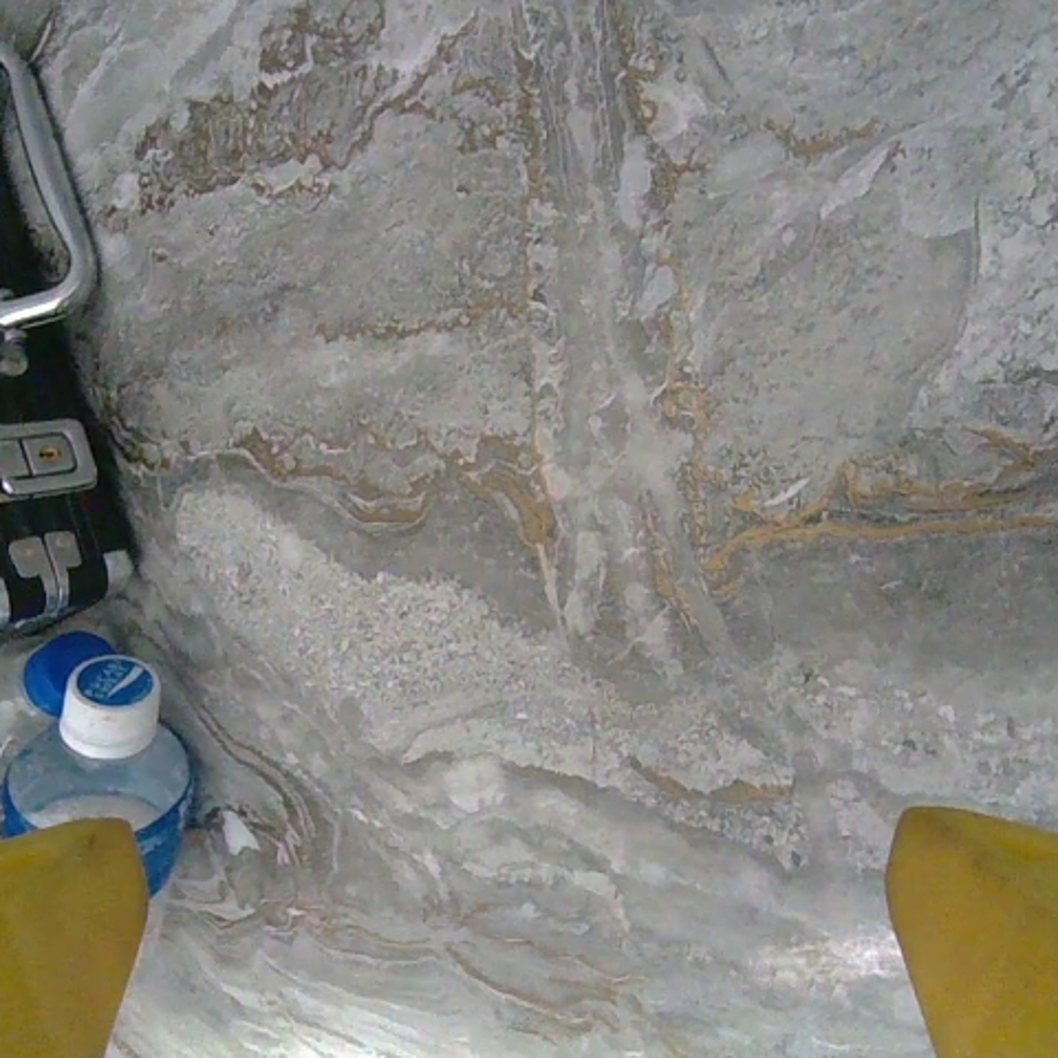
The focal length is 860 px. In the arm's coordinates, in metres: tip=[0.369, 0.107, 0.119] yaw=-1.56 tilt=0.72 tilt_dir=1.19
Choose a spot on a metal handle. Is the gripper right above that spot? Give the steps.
Metal handle: at (51, 181)
Going straight down, the gripper lands at: (835, 627)
Gap right in the picture ≈ -0.269 m
Gap up in the picture ≈ 0.120 m
Picture right, in the arm's axes = (cos(yaw), sin(yaw)) = (cos(-1.56), sin(-1.56)) = (0.011, -1.000)
Picture up, in the arm's axes = (-sin(yaw), cos(yaw)) = (1.000, 0.011)
Move = gap right × picture right + gap up × picture up = -0.269 × (0.011, -1.000) + 0.120 × (1.000, 0.011) = (0.117, 0.270) m
Target = tip + move = (0.369, 0.107) + (0.117, 0.270) = (0.486, 0.377) m
Distance to move = √(0.117² + 0.270²) = 0.294 m
Lined up (within 0.02 m)? 0.294 ≥ 0.02, so no
